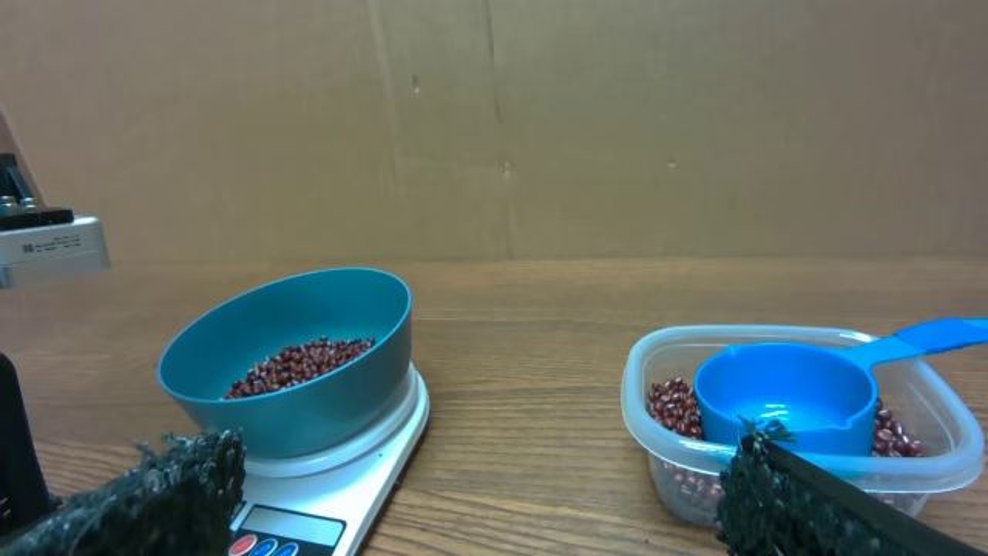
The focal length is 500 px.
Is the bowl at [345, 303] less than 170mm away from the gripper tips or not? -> no
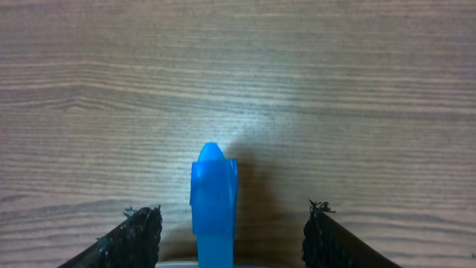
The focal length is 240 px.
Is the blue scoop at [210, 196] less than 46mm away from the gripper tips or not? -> yes
